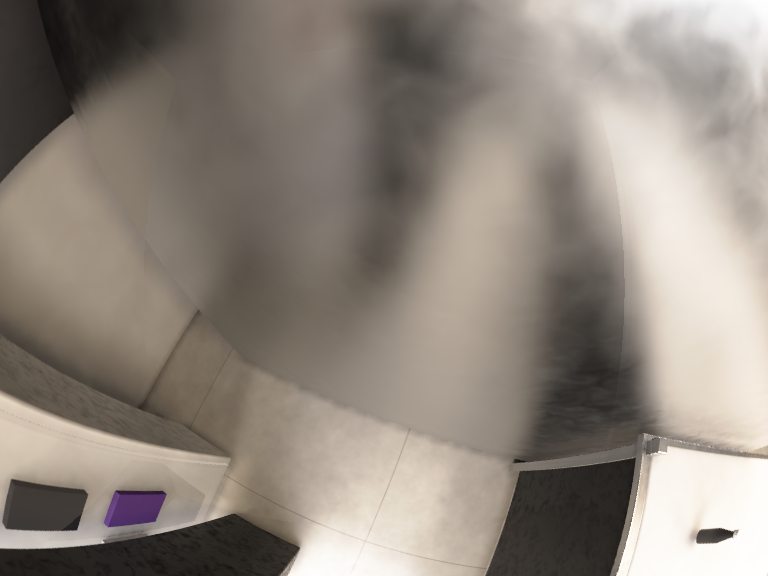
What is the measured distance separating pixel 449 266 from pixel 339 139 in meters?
0.189

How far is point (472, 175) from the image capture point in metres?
0.247

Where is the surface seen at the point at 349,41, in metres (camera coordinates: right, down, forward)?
(-0.026, -0.189, 0.181)

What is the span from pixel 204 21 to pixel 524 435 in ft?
3.887

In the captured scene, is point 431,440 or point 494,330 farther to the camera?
point 431,440

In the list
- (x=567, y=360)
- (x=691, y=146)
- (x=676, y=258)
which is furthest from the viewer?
(x=567, y=360)

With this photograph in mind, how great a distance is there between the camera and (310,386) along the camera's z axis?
1343 mm

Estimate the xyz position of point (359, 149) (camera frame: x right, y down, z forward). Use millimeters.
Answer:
(-23, -130, 267)

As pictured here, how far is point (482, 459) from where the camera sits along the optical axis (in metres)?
1.267

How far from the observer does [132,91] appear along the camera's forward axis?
267 mm

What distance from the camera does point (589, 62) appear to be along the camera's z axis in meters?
0.131

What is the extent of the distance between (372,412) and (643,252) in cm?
128.0

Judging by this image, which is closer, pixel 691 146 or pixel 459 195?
pixel 691 146

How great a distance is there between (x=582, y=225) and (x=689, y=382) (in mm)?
436

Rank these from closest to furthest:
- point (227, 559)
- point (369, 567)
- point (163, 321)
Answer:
point (227, 559) < point (369, 567) < point (163, 321)

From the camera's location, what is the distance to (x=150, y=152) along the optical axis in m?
0.368

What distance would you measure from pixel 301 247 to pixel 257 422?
121.1 cm

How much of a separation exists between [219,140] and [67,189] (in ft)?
3.048

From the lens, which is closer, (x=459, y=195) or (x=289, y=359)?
(x=459, y=195)

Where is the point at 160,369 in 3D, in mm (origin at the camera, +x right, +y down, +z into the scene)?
(-1246, 454, 1350)

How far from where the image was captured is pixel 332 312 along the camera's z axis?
57.7cm

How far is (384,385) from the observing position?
861 millimetres

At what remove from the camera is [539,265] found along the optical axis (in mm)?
298
